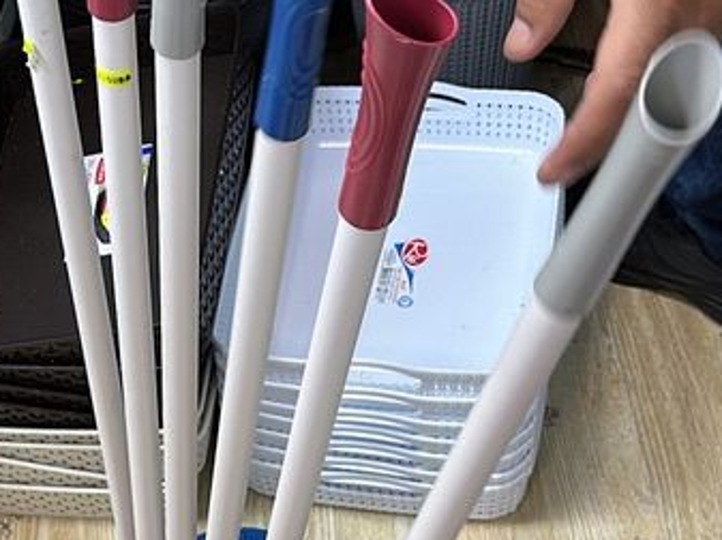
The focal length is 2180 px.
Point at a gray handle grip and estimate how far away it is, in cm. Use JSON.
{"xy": [635, 170], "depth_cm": 95.2}
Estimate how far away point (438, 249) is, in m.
1.837
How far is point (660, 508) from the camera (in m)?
1.785
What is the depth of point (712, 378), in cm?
186.9
